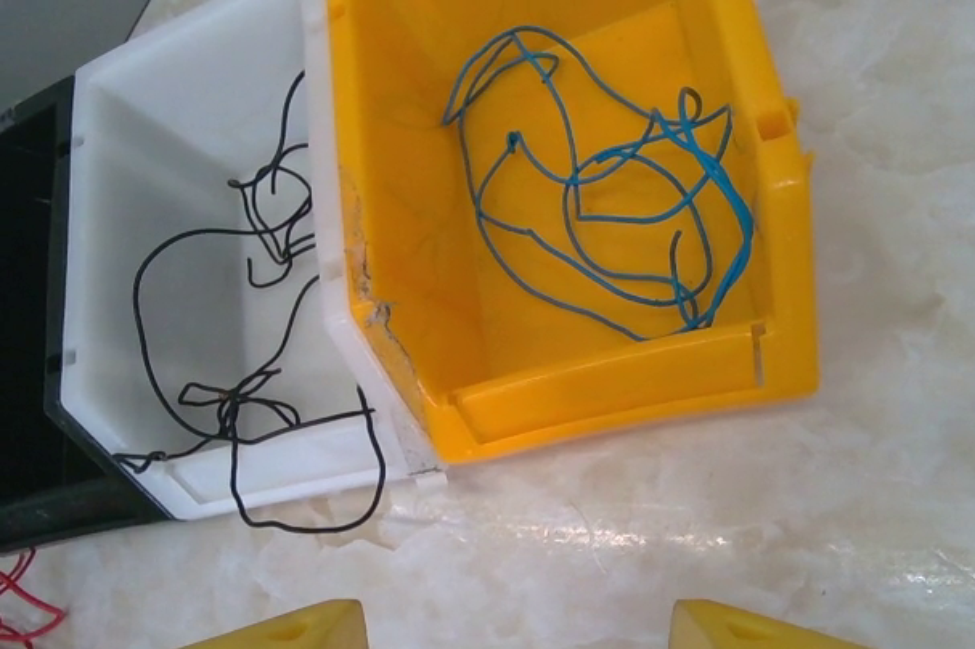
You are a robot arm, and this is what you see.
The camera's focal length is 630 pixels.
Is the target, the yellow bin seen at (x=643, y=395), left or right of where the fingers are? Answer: Right
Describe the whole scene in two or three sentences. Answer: Open plastic bins sit side by side on a pale, marbled surface. The yellow bin holds blue wire and the white one holds black wire, with a black object to its left. Some red wire shows at the lower left, and two yellow gripper fingers reach in from the bottom edge.
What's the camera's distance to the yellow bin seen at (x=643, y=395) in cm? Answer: 18.9 centimeters
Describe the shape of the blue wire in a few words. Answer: Loose, tangled loops
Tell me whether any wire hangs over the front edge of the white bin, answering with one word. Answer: Yes
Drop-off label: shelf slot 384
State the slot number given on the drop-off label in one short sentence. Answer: The drop-off label gives slot 384.
